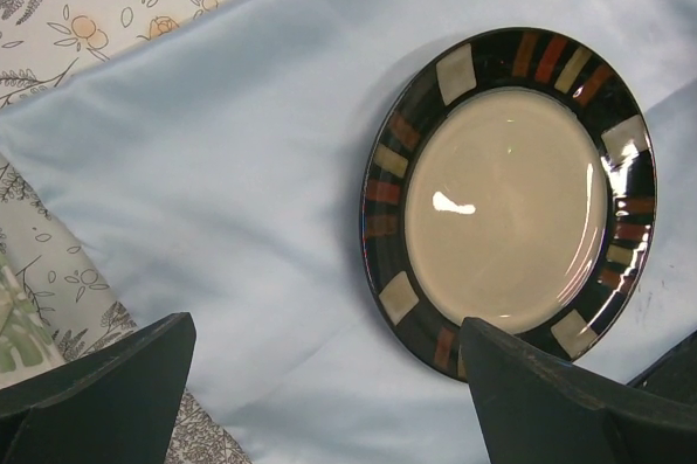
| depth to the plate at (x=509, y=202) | 30.1 cm |
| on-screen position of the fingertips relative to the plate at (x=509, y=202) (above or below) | below |
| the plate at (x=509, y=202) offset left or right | right 11.9 cm |
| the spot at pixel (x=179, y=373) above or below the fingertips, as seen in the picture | below |
